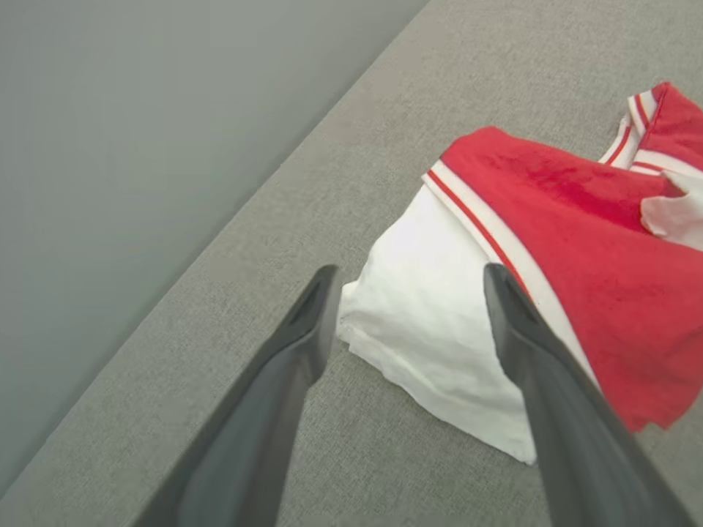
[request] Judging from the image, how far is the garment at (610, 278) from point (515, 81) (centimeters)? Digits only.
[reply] 20.5
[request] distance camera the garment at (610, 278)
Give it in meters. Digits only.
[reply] 0.146
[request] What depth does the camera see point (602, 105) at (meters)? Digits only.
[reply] 0.242
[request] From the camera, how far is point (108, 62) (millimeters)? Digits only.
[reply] 358
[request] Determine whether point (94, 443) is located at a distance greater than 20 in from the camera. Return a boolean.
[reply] false
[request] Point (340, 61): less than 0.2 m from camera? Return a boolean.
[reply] false
